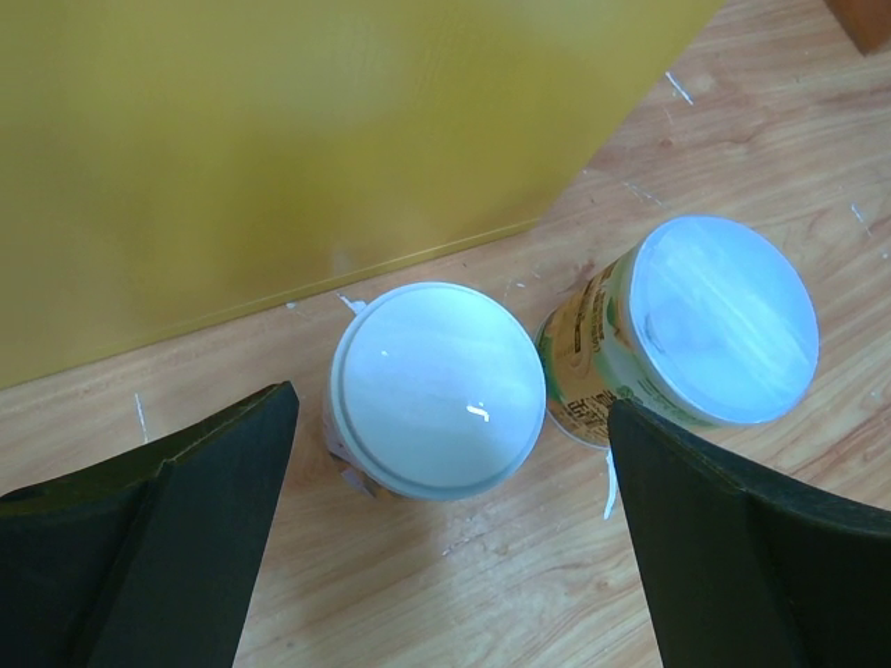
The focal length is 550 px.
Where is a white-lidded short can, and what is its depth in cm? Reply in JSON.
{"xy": [439, 391], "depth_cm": 15.8}
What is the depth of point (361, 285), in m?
0.241
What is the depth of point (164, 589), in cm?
8.5
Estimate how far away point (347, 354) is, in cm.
15.5
